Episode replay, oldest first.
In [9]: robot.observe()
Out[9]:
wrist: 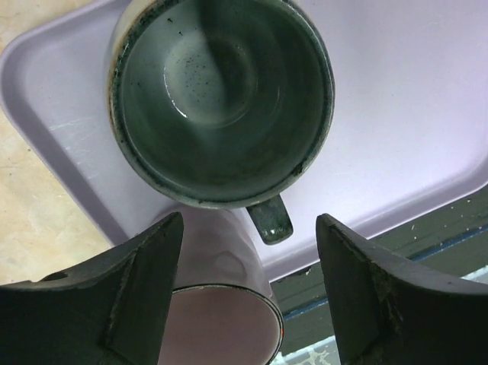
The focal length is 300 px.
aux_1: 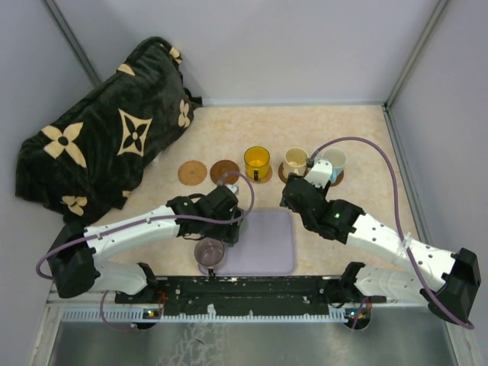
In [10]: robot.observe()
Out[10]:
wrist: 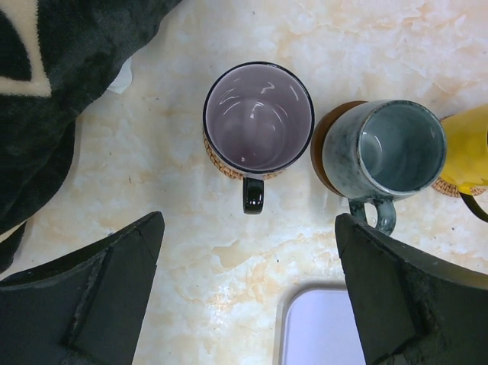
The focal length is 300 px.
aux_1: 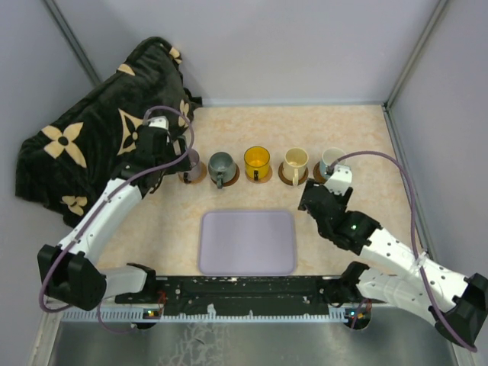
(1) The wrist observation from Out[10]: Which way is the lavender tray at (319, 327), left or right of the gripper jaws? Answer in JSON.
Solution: {"result": "right"}
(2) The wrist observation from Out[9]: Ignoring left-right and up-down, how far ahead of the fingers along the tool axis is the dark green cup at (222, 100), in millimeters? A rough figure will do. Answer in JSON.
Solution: {"result_mm": 73}
